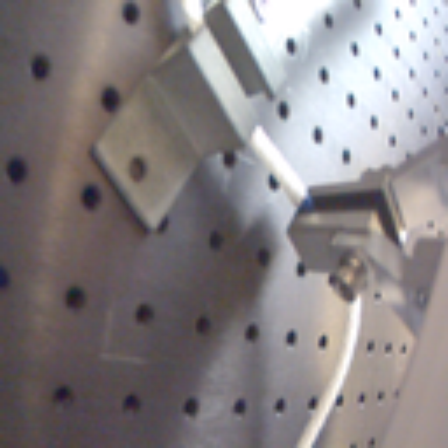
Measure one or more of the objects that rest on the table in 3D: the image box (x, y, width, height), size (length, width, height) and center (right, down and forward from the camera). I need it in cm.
- metal bracket: [94, 28, 162, 203]; [4.1, 3.0, 2.9]; [-1.5, -2.2, 11.2] cm

